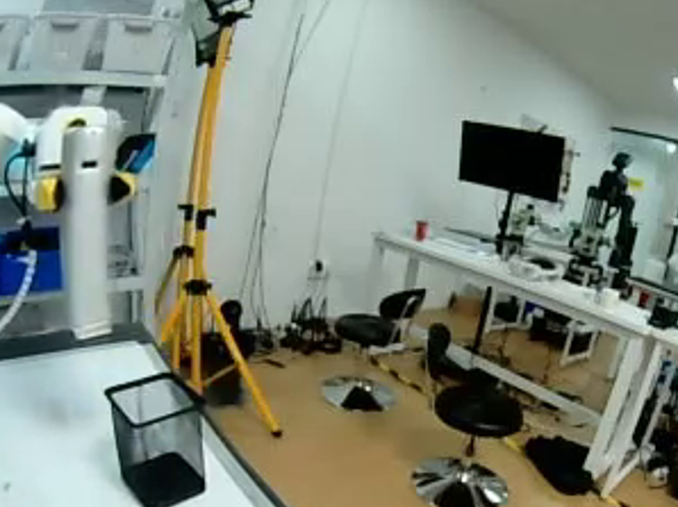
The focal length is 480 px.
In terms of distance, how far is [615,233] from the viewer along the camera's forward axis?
3.587m

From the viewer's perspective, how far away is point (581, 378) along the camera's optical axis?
283.5 centimetres

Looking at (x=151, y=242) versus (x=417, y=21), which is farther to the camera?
(x=417, y=21)

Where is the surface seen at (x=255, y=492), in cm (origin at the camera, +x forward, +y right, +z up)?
(42.5, -9.0, -22.6)

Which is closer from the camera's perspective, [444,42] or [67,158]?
[67,158]

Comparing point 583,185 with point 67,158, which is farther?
point 583,185

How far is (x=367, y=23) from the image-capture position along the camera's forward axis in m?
2.942

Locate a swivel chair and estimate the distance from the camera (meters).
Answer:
(476, 414), 1.442 meters

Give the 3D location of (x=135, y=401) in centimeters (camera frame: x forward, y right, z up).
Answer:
(41.3, -19.9, -12.7)

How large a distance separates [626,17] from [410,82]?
168.9 centimetres

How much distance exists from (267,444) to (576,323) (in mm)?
2335

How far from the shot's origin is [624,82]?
13.615 ft

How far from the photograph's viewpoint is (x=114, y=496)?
38.5 cm

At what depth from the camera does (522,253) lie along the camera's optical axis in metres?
2.699

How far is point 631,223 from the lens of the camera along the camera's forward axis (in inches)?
139.62

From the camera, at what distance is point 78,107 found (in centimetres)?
44.7

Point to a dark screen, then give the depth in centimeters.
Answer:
(515,160), 237.7 centimeters

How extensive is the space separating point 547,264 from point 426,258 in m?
0.679

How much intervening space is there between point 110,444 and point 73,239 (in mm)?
237
